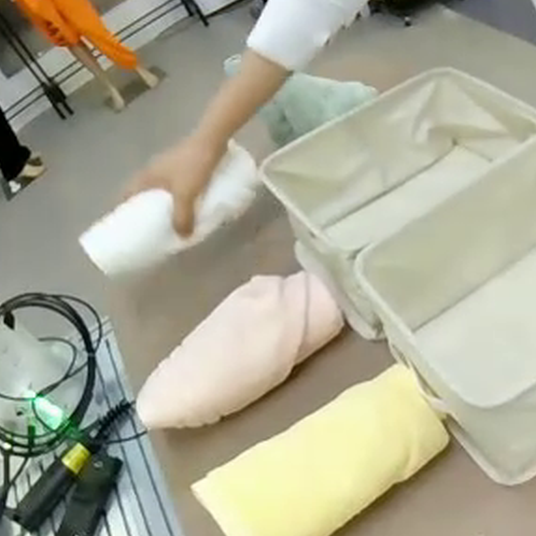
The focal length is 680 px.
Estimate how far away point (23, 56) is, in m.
3.90
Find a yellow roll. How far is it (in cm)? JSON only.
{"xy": [299, 484], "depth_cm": 57.5}
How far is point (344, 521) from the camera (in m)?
0.59
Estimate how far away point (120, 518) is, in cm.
92.3
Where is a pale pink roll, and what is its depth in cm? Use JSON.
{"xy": [275, 322], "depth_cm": 70.1}
